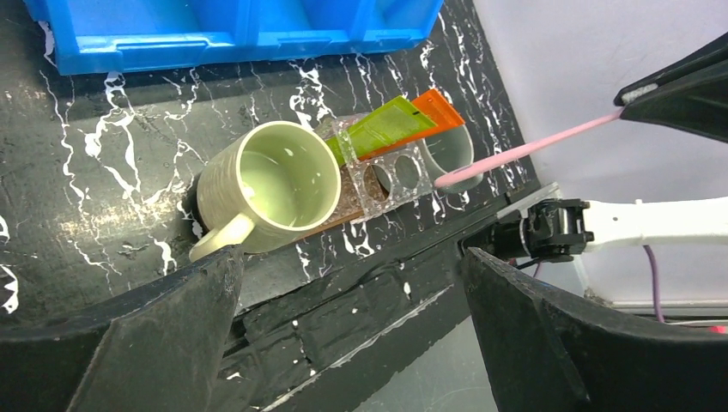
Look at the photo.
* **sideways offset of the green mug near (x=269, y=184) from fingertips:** 8.4 cm to the left.
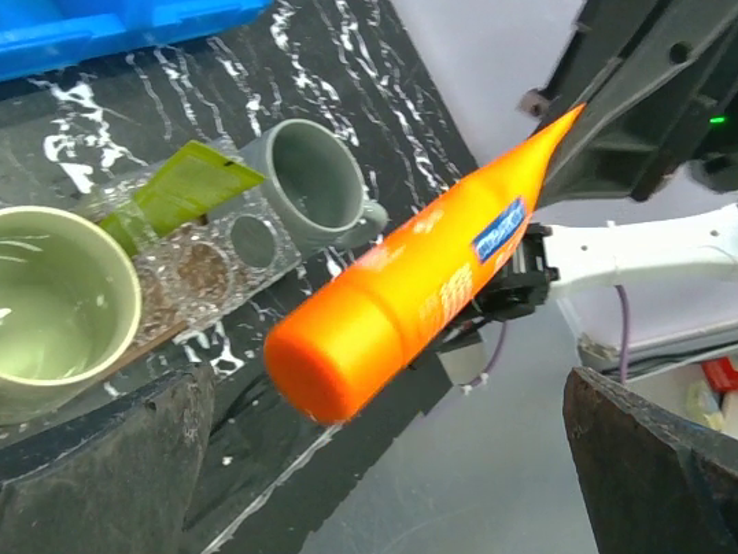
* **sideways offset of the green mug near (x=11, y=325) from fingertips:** 21.7 cm to the left.
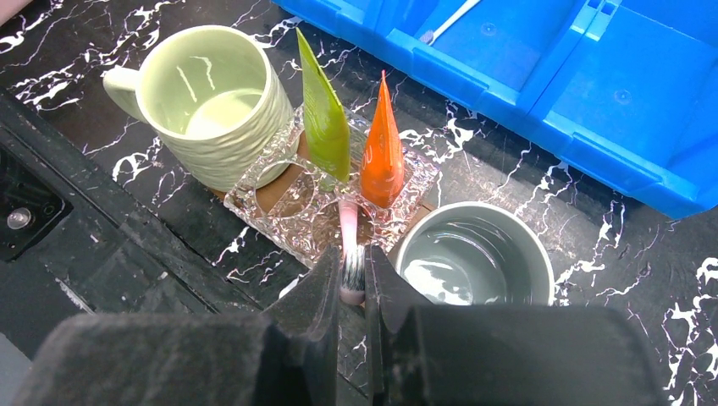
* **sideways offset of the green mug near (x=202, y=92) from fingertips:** 12.3 cm to the left.
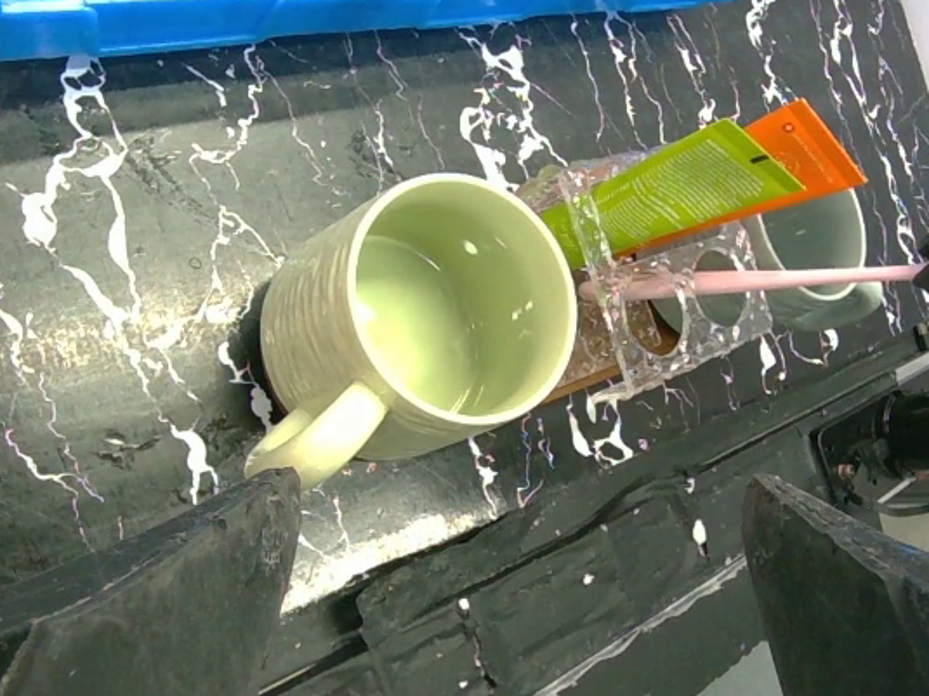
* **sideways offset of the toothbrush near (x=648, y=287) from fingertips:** 5.3 cm to the right.
